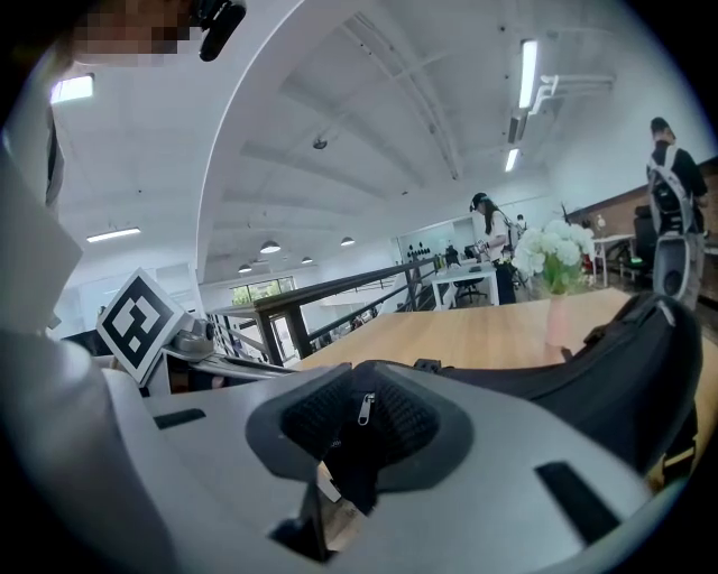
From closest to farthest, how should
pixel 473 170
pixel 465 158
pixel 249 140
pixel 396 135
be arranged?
pixel 249 140
pixel 396 135
pixel 465 158
pixel 473 170

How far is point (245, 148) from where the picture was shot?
217.5 cm

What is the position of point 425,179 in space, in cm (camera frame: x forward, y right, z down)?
(459.5, 200.4, -319.3)

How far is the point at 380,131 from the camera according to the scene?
2.578 m

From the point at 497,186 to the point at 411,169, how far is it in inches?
108.23

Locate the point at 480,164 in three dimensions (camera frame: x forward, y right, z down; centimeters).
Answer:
(367.2, 344.3, -341.8)

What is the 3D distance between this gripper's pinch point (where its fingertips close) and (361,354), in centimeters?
48.3

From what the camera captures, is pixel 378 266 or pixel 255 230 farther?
pixel 378 266

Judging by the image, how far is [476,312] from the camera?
63.2cm

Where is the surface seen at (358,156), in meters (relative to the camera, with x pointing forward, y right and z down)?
(3.229, -0.058, -2.791)

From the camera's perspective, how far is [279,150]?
252.7 cm

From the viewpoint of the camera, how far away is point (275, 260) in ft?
20.230

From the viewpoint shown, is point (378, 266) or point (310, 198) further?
point (378, 266)

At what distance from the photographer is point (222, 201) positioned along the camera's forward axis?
3.121 m

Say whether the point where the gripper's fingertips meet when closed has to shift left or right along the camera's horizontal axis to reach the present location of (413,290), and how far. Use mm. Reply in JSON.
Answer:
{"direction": "right", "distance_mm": 593}

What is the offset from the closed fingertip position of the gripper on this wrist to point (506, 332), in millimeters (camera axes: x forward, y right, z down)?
(300, 445, 97)

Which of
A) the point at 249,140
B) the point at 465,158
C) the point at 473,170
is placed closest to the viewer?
the point at 249,140

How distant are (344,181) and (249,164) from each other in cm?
233.3

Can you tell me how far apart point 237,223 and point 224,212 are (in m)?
0.624

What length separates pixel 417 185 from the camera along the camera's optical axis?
16.027 ft

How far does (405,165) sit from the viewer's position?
3.798m

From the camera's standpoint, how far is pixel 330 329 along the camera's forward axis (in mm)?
898

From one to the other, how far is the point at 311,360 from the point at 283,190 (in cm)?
438.7

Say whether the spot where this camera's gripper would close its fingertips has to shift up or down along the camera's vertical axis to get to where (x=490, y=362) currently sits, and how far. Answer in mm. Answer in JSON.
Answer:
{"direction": "down", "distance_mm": 134}

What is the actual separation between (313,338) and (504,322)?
0.802 meters

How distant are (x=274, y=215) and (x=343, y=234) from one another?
259.9 centimetres

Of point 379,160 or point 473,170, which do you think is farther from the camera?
point 473,170
